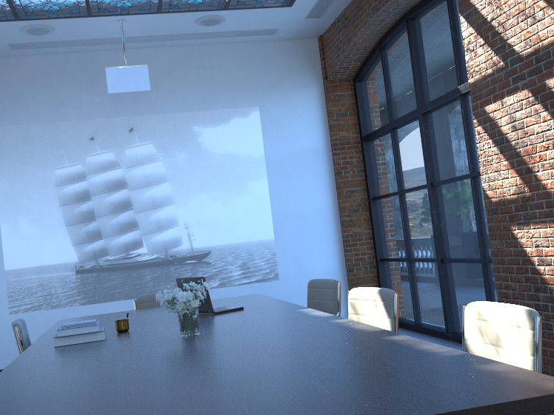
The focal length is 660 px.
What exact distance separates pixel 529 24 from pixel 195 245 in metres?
5.13

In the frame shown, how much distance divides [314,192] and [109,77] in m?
3.19

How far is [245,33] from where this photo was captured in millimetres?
8510

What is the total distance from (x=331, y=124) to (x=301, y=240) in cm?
163

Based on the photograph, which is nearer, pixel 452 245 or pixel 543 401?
pixel 543 401

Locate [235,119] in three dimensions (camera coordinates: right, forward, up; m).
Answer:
(-0.56, 8.79, 1.18)

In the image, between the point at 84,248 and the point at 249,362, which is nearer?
the point at 249,362

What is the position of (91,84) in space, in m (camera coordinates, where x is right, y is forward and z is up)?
(-2.40, 8.41, 1.59)

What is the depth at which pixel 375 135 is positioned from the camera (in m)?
8.60

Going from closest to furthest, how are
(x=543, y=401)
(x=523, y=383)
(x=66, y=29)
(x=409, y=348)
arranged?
(x=543, y=401) < (x=523, y=383) < (x=409, y=348) < (x=66, y=29)

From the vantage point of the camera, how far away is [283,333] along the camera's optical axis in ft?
11.0

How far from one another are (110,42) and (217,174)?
84.4 inches

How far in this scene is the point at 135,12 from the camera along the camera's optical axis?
735 cm

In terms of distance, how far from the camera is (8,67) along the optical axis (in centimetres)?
820

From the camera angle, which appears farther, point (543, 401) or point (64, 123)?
point (64, 123)

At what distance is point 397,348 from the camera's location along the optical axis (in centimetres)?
258

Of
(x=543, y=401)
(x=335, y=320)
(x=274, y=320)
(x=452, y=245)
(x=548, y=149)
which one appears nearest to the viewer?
(x=543, y=401)

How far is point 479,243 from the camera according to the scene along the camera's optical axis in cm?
640

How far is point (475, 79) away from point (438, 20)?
5.58 ft

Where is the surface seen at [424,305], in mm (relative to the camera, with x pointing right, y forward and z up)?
(1735, 7844, -1158)

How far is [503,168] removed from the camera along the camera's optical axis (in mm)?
5104

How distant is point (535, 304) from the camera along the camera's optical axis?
4883 millimetres

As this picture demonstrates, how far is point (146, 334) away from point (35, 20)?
4.68 metres
